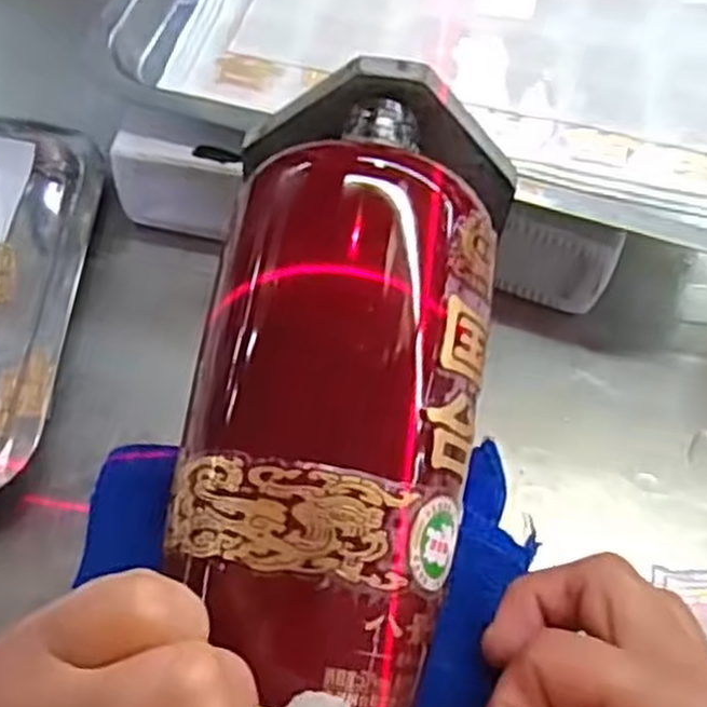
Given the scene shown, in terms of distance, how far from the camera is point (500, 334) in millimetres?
382

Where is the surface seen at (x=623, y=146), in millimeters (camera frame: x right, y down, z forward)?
(114, -88, 374)

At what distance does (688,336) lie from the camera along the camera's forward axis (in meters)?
0.393

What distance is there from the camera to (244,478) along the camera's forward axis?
213 mm

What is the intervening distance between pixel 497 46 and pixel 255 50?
110 mm

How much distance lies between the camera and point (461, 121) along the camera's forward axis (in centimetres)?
29.0

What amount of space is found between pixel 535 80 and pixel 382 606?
0.871 ft

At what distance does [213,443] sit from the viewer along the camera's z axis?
231 millimetres

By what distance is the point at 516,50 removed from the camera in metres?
0.396

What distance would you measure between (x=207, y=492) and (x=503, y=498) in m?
0.157

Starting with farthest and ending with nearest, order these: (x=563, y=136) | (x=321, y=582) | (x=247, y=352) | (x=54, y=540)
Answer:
(x=563, y=136), (x=54, y=540), (x=247, y=352), (x=321, y=582)

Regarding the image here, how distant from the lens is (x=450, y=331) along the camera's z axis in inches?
9.18

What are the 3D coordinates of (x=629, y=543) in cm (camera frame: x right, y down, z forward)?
(10.8, 7.5, 33.5)

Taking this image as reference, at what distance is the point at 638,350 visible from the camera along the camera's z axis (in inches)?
15.52

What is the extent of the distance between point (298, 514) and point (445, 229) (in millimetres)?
89

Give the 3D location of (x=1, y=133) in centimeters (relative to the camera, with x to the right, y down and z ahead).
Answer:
(-17.0, -10.5, 40.7)

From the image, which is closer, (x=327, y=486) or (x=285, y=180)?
(x=327, y=486)

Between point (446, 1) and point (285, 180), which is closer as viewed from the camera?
point (285, 180)

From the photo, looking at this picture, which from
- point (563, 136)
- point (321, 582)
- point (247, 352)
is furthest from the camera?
point (563, 136)

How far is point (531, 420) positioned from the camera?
361 millimetres

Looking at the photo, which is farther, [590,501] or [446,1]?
[446,1]

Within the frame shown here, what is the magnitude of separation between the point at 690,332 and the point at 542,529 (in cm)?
12.5
